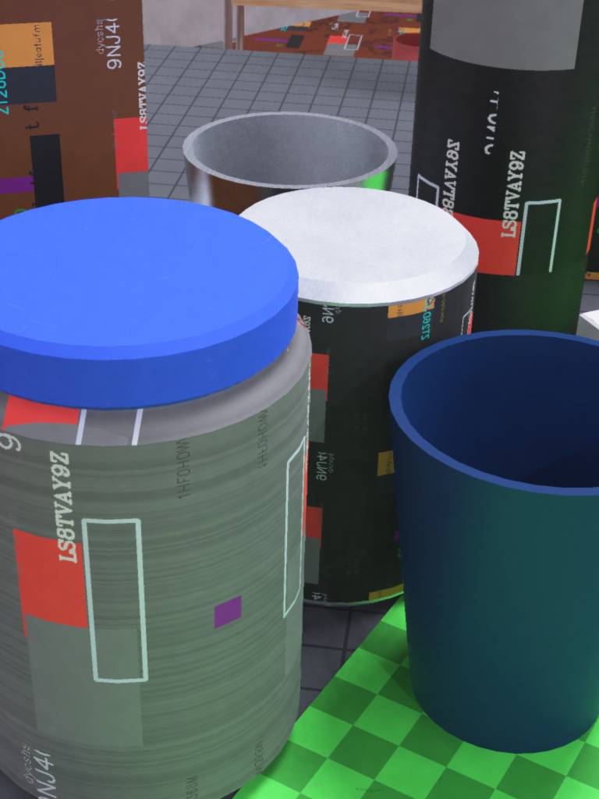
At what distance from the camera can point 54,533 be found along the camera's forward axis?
10.93 inches

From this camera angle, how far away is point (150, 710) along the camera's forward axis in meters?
0.303

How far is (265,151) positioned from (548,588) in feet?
0.748

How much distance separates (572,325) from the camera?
54.3 cm

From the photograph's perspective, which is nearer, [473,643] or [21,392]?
[21,392]

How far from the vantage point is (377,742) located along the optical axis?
353mm

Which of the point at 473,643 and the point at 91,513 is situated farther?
the point at 473,643

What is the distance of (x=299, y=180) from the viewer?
48.5cm

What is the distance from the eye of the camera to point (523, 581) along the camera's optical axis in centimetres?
31.1

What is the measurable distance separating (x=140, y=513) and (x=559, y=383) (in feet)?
0.456

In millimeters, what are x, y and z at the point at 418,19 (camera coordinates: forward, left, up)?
(3486, -317, 1013)

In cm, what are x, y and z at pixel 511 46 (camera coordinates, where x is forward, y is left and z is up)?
(46.6, -7.5, 12.6)

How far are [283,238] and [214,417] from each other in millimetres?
108

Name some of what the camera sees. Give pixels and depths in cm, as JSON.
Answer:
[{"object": "jar", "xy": [149, 498], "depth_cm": 27.3}]

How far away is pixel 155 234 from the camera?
0.999ft

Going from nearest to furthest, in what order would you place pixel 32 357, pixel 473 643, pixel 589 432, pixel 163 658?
pixel 32 357 → pixel 163 658 → pixel 473 643 → pixel 589 432

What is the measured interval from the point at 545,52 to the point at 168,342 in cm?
26.1

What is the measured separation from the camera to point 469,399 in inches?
14.21
